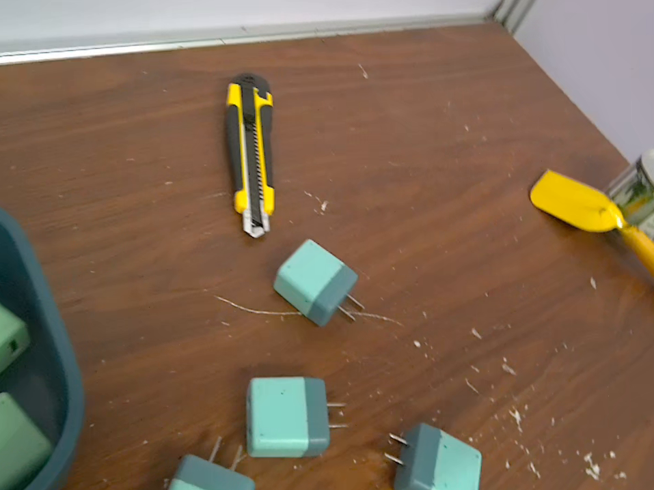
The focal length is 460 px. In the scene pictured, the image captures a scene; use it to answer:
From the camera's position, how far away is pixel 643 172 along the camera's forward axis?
477 mm

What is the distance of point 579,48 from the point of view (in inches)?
27.10

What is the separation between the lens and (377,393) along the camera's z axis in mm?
310

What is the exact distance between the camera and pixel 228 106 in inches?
16.06

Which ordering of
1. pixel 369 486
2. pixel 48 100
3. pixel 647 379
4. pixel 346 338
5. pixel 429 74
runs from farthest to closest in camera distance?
pixel 429 74 > pixel 647 379 > pixel 48 100 > pixel 346 338 > pixel 369 486

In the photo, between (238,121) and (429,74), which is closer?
(238,121)

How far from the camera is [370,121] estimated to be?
19.13 inches

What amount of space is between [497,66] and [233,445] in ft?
1.907

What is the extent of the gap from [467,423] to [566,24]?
1.985 feet

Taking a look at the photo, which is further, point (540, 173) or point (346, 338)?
point (540, 173)

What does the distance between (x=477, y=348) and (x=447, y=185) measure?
16.9 centimetres

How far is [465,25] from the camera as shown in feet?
2.239

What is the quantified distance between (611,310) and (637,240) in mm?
82

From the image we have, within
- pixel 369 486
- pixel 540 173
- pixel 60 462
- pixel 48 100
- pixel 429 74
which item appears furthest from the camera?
pixel 429 74

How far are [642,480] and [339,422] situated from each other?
25.0cm

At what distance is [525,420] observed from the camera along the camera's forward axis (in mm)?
337

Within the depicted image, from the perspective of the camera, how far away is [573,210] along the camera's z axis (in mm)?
478

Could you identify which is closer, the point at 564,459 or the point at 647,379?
the point at 564,459

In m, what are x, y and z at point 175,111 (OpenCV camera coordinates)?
(-0.129, -0.103, 0.408)

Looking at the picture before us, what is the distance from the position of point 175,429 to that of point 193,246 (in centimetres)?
12.5

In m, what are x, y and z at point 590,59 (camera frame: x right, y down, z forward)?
(0.368, -0.238, 0.679)

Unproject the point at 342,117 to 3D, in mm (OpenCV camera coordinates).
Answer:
(16, -115, 475)

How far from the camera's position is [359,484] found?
0.270 meters
